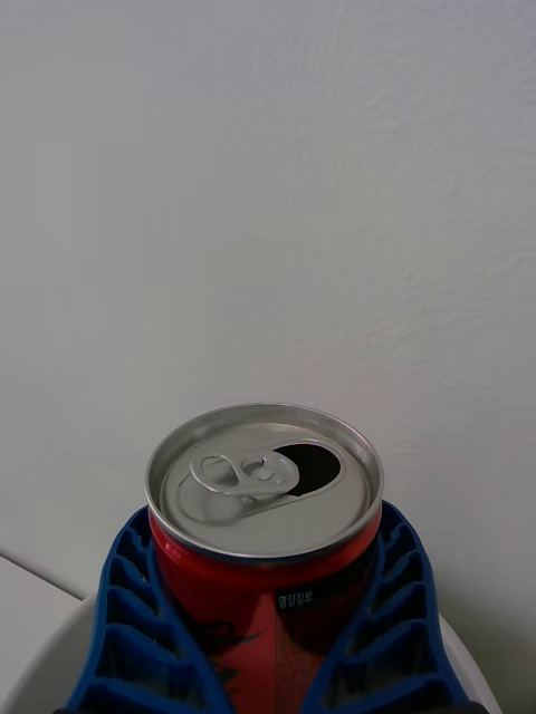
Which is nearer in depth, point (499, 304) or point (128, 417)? Point (499, 304)
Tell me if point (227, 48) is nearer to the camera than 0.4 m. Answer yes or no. Yes
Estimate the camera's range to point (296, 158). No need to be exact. Around 0.21 m
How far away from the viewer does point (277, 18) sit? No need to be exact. Around 0.19 m
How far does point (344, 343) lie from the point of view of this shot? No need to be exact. Around 0.23 m
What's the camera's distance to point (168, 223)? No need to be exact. Around 0.25 m
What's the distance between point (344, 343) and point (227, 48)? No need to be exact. Around 0.15 m
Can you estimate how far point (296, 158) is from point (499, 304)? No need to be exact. Around 0.11 m
